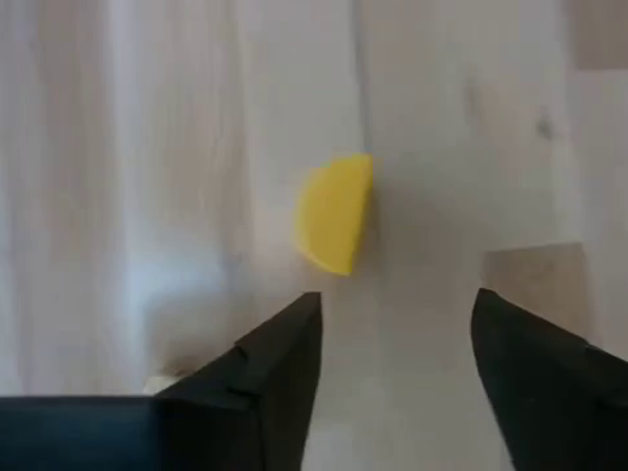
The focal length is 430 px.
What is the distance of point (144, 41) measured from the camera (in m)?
0.163

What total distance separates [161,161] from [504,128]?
0.450 ft

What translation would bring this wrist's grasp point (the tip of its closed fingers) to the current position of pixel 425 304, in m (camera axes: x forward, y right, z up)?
(0.055, 0.023, -0.007)

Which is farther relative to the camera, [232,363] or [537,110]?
[537,110]

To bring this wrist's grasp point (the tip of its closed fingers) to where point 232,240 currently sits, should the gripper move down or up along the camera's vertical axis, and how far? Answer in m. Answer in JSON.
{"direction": "up", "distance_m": 0.018}

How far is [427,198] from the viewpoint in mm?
167

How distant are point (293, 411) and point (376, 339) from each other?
0.089m

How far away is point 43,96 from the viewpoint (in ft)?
0.521

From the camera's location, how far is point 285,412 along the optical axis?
0.237 feet

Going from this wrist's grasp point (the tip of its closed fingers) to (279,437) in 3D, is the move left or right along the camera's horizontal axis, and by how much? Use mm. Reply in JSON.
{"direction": "left", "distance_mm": 27}

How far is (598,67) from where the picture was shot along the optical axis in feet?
0.584

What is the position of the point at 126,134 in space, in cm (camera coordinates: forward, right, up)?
(16.0, -6.7, 3.7)

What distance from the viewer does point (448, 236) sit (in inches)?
6.54

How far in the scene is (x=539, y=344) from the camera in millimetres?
70

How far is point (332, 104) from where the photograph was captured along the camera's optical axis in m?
0.167

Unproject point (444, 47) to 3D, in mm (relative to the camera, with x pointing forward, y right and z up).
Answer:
(173, 55, 79)

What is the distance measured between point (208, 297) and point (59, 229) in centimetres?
5.6

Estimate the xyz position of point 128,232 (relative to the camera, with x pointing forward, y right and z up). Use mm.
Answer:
(157, -65, 1)

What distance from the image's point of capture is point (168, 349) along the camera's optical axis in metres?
0.155

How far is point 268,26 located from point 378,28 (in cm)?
4.4

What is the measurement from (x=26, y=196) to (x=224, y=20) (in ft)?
0.312

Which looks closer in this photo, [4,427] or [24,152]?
[4,427]

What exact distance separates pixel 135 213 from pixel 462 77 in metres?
0.139

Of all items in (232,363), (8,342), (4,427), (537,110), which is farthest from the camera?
(537,110)

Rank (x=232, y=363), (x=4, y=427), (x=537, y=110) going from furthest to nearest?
(x=537, y=110) > (x=232, y=363) > (x=4, y=427)

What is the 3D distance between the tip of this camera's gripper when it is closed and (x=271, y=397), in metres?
0.051
